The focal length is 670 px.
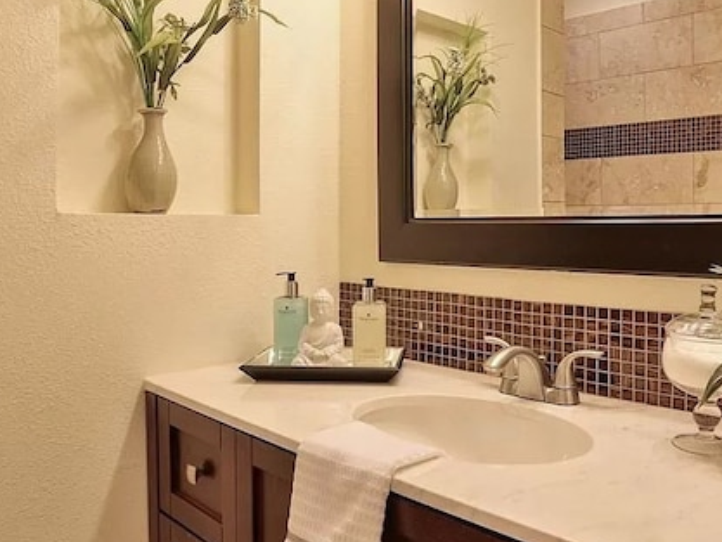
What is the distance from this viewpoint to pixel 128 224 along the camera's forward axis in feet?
4.63

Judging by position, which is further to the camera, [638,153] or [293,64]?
[293,64]

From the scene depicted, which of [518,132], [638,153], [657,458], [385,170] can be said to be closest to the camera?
[657,458]

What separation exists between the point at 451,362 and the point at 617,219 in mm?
522

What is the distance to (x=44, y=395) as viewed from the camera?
1329 mm

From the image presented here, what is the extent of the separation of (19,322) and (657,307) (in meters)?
1.15

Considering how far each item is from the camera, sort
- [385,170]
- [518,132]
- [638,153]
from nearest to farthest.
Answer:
[638,153]
[518,132]
[385,170]

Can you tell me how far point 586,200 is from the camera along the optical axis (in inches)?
48.2

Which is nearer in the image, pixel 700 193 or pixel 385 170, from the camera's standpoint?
pixel 700 193

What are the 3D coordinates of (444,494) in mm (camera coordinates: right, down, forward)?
(103, 270, 828)

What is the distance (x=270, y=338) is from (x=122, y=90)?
66 cm

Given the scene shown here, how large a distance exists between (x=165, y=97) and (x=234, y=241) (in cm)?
36

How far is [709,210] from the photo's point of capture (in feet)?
3.47

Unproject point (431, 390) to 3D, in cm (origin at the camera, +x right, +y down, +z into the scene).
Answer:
(14, 23, 132)

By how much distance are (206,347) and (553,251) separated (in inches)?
31.3

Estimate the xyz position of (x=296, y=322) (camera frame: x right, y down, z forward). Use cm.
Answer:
(-14, 11, 152)

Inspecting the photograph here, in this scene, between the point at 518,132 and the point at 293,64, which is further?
the point at 293,64

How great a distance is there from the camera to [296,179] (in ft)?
5.53

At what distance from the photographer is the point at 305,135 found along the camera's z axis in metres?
1.70

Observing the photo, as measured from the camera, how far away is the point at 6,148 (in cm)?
125

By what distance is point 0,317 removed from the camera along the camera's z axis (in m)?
1.27

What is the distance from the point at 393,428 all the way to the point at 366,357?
19 centimetres

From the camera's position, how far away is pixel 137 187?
56.6 inches
